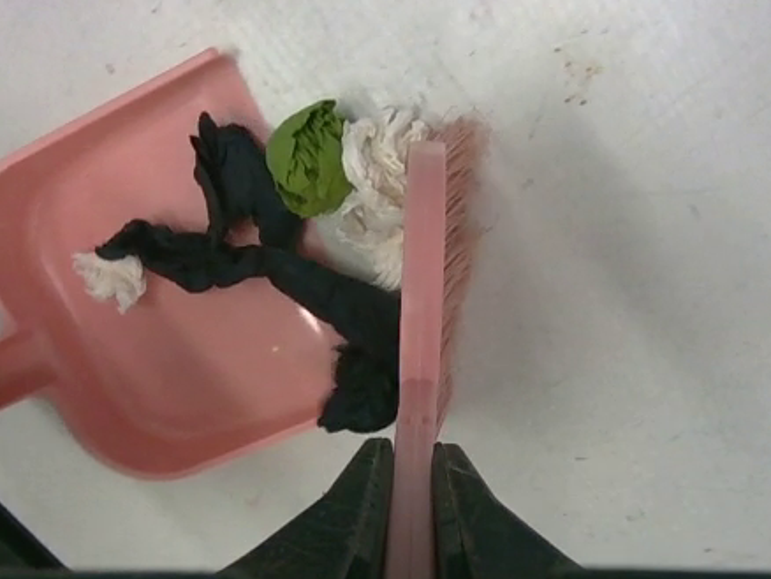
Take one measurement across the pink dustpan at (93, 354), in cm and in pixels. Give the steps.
True span ≈ 13.8 cm
Opposite edges: (18, 154), (138, 474)
Span in pixels = sqrt((138 - 18)^2 + (474 - 154)^2) = 342 px
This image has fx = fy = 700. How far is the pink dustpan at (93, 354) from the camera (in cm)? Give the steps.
Depth = focal length * true span / span in pixels = 700 * 13.8 / 342 = 28.2 cm
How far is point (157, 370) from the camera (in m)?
0.309
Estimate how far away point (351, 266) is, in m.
0.275
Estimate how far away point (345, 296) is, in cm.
26.6
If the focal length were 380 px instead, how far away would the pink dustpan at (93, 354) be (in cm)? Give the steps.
Depth = focal length * true span / span in pixels = 380 * 13.8 / 342 = 15.3 cm
